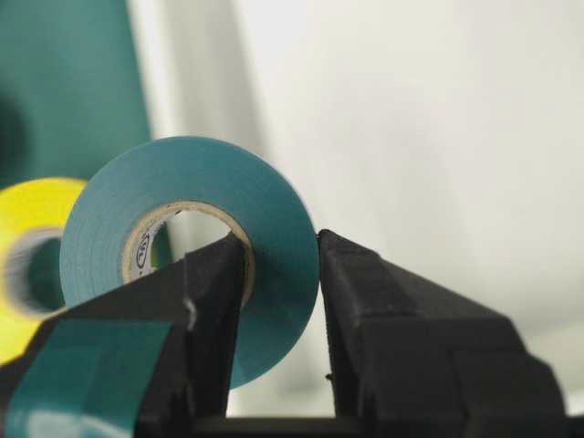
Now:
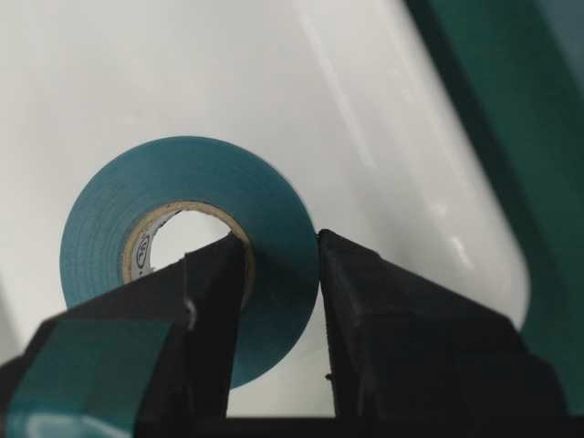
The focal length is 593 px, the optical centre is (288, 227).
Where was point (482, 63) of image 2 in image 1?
out of view
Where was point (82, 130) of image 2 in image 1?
[373, 77]
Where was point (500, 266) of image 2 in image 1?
out of view
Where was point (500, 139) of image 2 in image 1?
out of view
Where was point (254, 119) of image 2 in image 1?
[534, 91]
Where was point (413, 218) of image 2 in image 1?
out of view
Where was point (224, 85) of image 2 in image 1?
[510, 54]
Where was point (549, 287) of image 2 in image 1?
out of view
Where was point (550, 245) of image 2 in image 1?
out of view
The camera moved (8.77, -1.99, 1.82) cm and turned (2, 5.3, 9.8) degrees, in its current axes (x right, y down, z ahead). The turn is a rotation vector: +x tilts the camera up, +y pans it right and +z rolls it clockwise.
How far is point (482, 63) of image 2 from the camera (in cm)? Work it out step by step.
Same point in image 1: out of view, so can't triangulate
Depth ≈ 26.7 cm
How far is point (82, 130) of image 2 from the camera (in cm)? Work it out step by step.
Same point in image 1: (373, 77)
Lens distortion: small
With the camera's turn undone = (373, 77) rotated by (-2, -5.3, -9.8) degrees = (293, 92)
Parallax in x = 293 - 82 = 211 px
Pixels from centre = 293 - 288 = 5 px
Depth = (focal length · move right - pixels from centre · move ahead) / parallax = (593 · 8.77 - 5 · 1.82) / 211 = (5200.61 - 9.1) / 211 = 5191.51 / 211 = 24.6 cm
